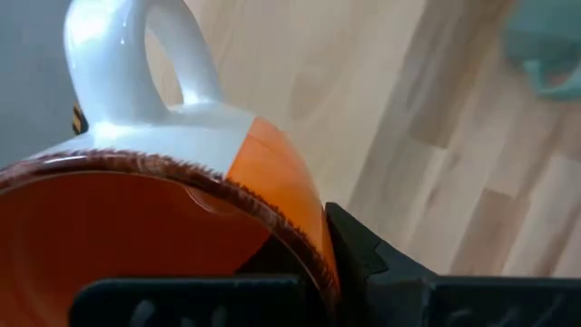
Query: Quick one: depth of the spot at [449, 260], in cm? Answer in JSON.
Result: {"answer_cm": 27.0}
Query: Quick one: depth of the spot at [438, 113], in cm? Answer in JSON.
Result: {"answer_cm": 26.0}
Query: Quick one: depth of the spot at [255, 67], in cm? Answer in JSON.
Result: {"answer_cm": 22.0}
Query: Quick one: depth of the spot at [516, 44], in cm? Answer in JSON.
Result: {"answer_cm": 25.2}
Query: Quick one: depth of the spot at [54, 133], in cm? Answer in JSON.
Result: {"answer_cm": 113.9}
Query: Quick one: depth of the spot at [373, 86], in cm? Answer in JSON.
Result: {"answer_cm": 21.8}
